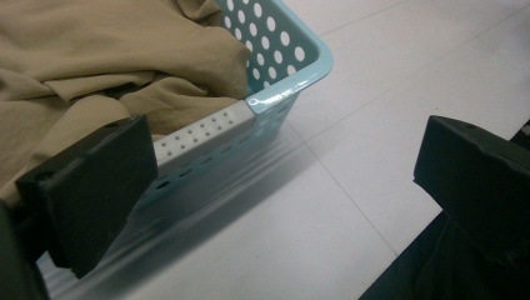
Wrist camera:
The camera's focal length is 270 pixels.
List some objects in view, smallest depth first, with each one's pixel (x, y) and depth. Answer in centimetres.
- brown cloth: [69, 70], 13.2 cm
- light blue plastic basket: [288, 56], 18.0 cm

